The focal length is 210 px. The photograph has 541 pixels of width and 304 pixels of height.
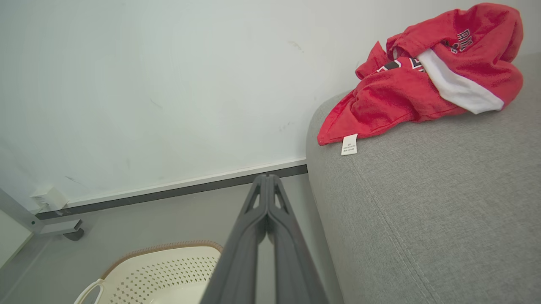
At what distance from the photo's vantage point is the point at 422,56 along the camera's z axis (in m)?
0.264

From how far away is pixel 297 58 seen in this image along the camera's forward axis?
53.9 cm

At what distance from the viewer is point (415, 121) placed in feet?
0.907

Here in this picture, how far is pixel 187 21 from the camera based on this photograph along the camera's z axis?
1.580 ft

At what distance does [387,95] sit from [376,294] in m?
0.249

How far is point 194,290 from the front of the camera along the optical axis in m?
0.517

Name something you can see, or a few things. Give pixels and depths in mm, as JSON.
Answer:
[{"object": "basket", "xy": [160, 274], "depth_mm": 502}, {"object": "seat", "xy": [422, 219], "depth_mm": 193}]

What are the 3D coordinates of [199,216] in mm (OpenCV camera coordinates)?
(-245, 172, 725)

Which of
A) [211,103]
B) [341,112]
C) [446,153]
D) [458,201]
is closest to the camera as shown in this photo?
[458,201]

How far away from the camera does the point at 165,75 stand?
55.5 cm

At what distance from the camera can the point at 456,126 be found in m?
0.246

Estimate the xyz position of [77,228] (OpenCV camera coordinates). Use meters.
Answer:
(-0.684, 0.218, 0.706)

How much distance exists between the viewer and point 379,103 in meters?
0.284

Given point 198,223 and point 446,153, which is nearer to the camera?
point 446,153

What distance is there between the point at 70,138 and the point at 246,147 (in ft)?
1.924

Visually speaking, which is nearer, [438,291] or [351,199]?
[438,291]

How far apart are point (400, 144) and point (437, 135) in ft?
0.139

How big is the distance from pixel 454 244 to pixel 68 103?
2.979 feet
